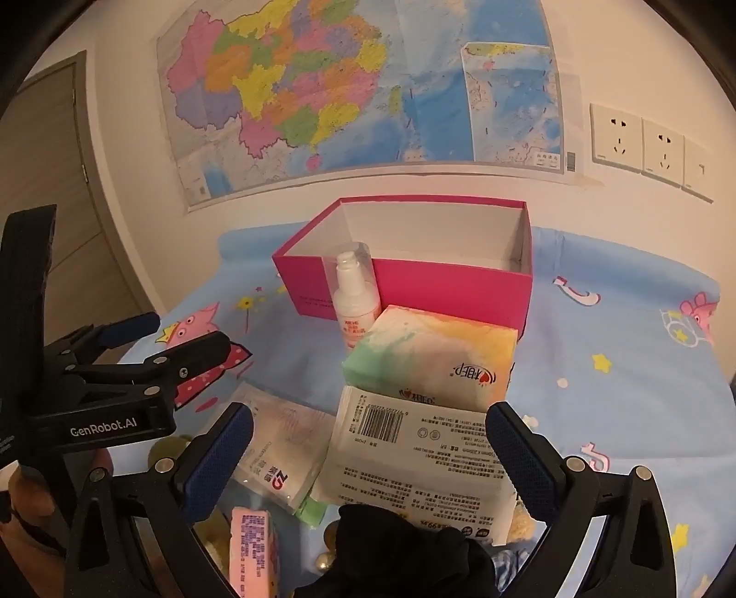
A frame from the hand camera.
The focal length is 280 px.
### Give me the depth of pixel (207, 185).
Estimated at 574 mm.

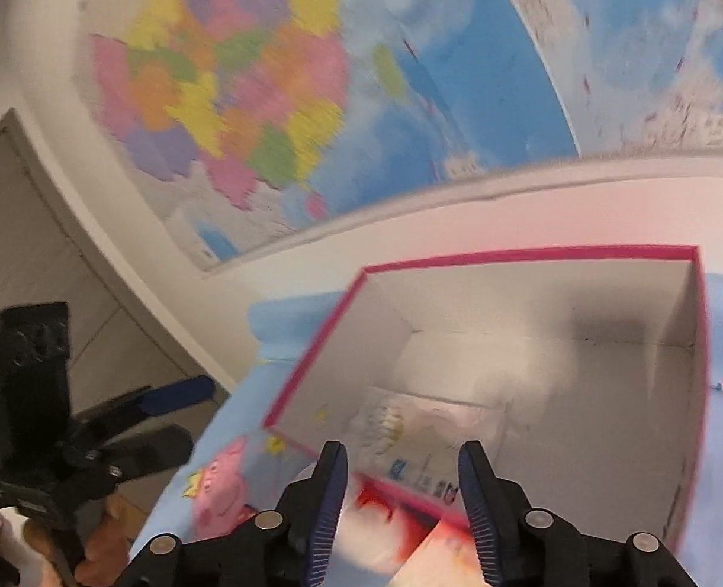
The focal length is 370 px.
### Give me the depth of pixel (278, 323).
Estimated at 585 mm.

